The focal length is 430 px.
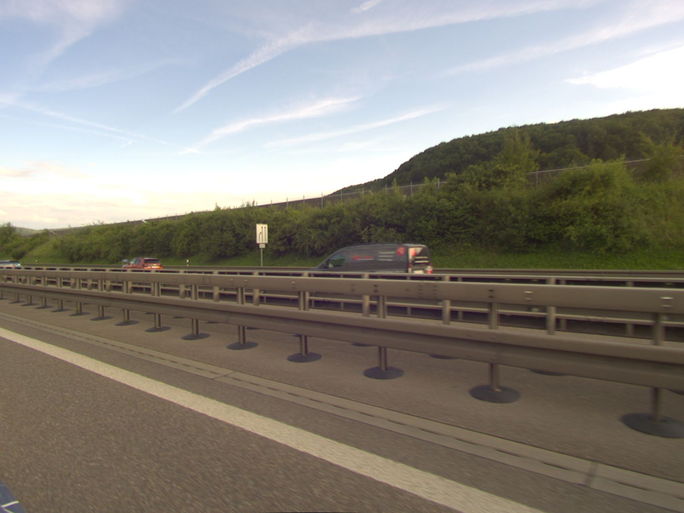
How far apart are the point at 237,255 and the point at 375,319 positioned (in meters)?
35.4

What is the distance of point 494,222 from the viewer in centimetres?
2971

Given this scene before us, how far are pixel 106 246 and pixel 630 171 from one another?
6301 cm

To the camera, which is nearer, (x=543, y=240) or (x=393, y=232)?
(x=543, y=240)

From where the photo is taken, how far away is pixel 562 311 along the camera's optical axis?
17.5 ft

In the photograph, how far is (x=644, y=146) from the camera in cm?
2897

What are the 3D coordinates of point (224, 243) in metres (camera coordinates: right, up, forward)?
(-11.67, 1.27, 41.68)

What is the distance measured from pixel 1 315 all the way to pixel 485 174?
29756mm

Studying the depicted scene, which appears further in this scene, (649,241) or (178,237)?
(178,237)

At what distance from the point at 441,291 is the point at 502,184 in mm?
28478

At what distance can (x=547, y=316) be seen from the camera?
5520 millimetres

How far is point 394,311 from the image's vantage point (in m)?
6.88

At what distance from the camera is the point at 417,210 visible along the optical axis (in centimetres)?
3173

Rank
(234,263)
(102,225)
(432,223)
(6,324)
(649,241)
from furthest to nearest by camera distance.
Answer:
(102,225) → (234,263) → (432,223) → (649,241) → (6,324)

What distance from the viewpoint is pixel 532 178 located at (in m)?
34.7

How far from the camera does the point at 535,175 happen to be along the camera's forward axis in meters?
34.4

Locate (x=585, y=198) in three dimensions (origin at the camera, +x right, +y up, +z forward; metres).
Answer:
(14.10, 3.31, 25.86)

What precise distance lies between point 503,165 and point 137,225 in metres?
57.4

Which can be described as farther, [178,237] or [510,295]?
[178,237]

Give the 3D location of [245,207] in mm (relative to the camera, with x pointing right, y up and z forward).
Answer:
(-10961, 5376, 47746)

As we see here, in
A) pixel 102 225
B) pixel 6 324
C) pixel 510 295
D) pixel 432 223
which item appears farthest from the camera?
pixel 102 225

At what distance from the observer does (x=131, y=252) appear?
180 feet

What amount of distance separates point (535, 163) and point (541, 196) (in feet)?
17.7
